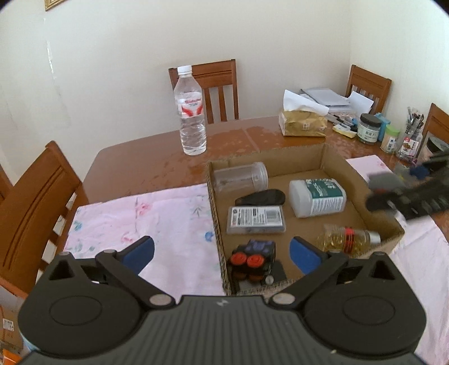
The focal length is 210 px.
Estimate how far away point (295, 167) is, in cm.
40.1
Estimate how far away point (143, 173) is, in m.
0.477
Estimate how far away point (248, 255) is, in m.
0.241
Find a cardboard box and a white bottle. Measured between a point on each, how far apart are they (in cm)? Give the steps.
Cardboard box: pixel (315, 161), depth ~ 40.0 cm
White bottle: pixel (187, 90), depth ~ 41.3 cm
Gap across the image ~ 31.0 cm
Depth gap = 41.3 - 40.0 = 1.3 cm
Total distance = sqrt(gap across the image**2 + depth gap**2) = sqrt(31.0**2 + 1.3**2) = 31.0 cm
